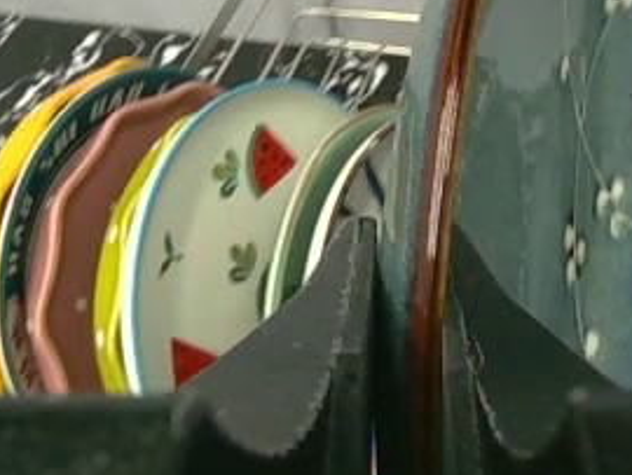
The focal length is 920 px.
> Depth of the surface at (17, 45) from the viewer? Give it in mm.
793 mm
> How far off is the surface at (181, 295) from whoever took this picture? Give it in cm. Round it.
41 cm
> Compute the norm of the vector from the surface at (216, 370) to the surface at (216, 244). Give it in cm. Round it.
33 cm
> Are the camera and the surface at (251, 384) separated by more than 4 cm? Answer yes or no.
Yes
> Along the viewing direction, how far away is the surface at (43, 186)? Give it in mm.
409 mm
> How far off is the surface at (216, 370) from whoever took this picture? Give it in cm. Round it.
9 cm
